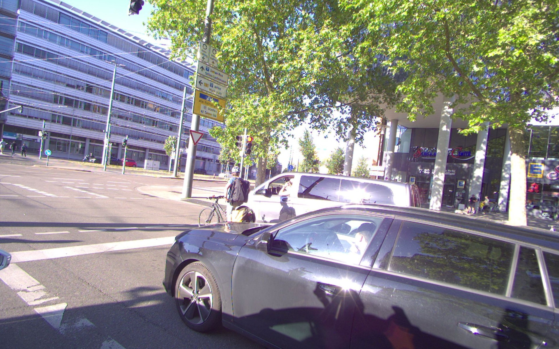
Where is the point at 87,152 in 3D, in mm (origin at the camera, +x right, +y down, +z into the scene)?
(-36818, -5479, 54753)

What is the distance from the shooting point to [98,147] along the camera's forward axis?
57.1 m

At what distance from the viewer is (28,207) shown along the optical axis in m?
7.53

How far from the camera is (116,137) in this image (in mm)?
58140

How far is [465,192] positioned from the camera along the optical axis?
99.5 ft

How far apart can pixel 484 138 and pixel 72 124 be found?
205 ft

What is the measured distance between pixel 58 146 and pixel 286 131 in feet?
177

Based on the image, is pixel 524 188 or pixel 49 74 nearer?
pixel 524 188

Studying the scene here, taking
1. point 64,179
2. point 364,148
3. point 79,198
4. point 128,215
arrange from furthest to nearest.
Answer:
point 364,148
point 64,179
point 79,198
point 128,215

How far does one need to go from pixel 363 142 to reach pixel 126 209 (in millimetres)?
15339

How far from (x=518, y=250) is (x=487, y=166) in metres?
39.1

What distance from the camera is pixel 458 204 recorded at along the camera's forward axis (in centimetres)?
3005

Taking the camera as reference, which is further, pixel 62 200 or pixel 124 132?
pixel 124 132

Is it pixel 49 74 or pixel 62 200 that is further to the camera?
pixel 49 74

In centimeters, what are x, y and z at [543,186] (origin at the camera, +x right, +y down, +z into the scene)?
(2813, 47, 3074)

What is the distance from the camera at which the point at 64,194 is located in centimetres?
1088

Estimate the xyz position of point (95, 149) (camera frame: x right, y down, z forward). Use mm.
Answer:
(-36589, -6271, 56750)

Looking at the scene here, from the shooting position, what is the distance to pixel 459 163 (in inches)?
1217

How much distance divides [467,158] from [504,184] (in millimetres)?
4724

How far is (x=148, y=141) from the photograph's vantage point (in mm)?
63755

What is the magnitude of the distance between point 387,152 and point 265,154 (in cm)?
2398

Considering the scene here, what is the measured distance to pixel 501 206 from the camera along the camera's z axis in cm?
3175

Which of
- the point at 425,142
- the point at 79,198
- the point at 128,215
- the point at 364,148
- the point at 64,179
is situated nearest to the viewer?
the point at 128,215
